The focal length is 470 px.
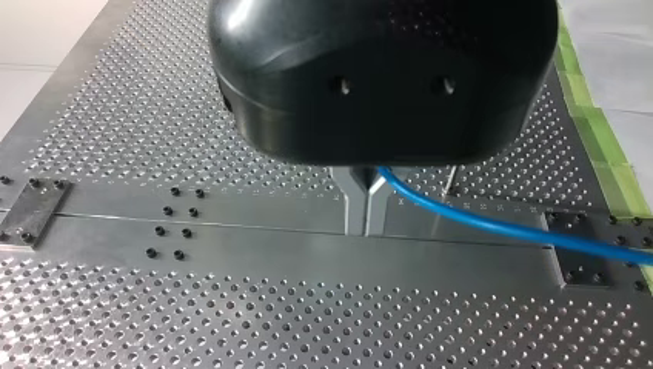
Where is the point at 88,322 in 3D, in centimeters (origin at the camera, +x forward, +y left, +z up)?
(46.3, 23.9, -12.1)

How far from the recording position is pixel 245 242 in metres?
0.529

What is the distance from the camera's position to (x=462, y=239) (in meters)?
0.540

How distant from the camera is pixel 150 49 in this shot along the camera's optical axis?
0.772 m

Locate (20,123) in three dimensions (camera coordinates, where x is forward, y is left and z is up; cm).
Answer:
(64.6, 42.8, 10.4)

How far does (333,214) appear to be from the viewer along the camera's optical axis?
21.95 inches

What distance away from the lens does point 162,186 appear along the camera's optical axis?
0.580m

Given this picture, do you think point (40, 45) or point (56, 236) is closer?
point (56, 236)

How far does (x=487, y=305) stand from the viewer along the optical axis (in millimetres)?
486

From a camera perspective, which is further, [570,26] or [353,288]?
[570,26]

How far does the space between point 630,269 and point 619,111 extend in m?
0.296

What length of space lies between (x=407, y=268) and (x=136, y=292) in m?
0.286

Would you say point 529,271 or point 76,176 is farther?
point 76,176

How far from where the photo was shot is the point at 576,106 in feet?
2.301

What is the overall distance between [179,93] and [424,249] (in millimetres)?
433

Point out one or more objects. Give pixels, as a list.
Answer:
- cable [492,226]

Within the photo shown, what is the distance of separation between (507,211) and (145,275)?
16.58 inches

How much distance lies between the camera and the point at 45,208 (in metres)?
0.549
